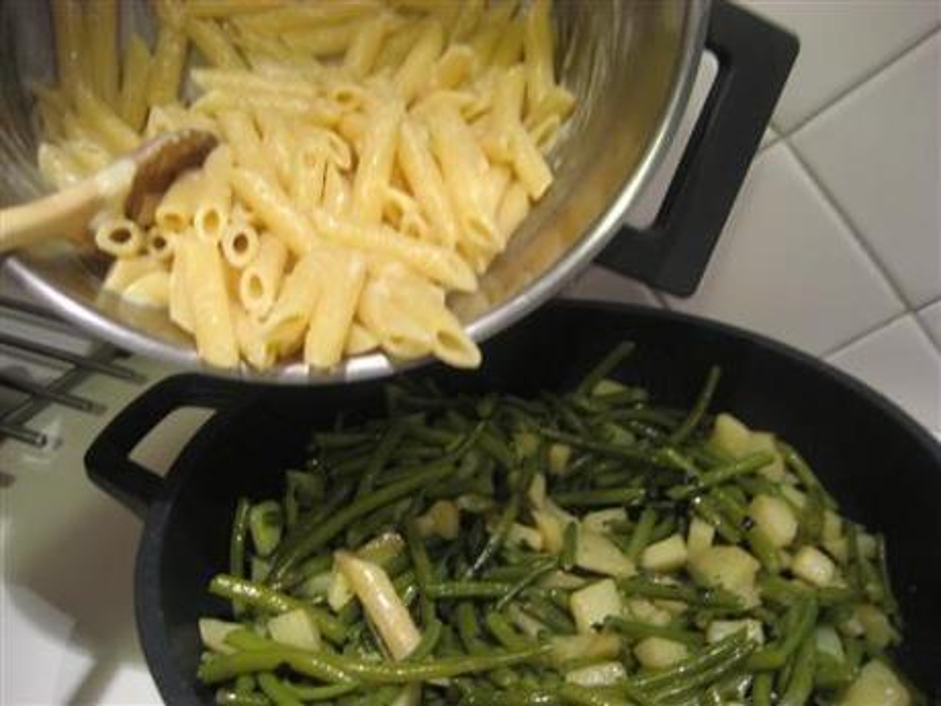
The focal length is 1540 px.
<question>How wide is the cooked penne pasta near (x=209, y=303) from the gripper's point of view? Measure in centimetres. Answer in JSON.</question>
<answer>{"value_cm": 1.3}</answer>
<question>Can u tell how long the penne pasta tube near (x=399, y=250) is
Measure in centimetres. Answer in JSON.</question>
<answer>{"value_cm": 6.1}</answer>
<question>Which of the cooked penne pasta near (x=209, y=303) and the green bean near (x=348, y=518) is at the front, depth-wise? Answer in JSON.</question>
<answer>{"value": "cooked penne pasta"}</answer>
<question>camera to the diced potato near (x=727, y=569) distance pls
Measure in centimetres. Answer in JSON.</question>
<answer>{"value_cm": 60.8}</answer>
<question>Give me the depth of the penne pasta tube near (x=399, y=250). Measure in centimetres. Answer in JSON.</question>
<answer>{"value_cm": 54.3}</answer>
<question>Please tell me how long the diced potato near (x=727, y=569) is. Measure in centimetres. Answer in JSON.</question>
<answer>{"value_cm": 2.7}</answer>
